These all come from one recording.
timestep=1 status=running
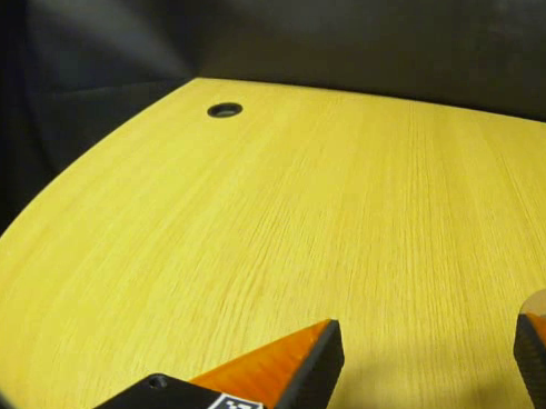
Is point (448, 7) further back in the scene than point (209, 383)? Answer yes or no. yes
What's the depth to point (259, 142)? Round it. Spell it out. forty-three centimetres
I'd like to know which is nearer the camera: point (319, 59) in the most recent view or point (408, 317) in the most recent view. point (408, 317) in the most recent view
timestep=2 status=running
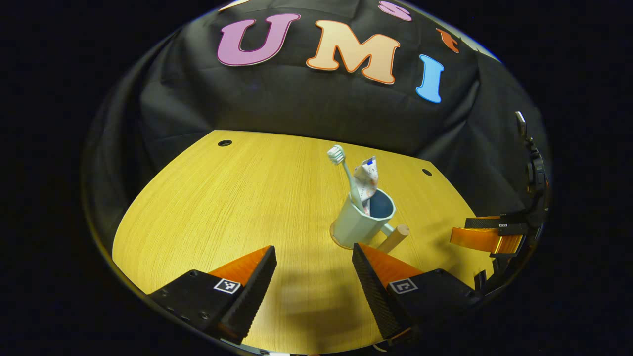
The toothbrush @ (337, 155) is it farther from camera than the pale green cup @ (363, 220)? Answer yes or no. no
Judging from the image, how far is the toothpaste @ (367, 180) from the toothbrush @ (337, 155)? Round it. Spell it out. seven centimetres
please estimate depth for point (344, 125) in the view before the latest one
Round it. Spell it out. forty-seven centimetres
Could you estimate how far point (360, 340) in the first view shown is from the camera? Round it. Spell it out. twenty-two centimetres
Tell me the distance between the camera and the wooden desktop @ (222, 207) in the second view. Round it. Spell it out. twenty-eight centimetres
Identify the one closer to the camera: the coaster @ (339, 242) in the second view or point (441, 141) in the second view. the coaster @ (339, 242) in the second view
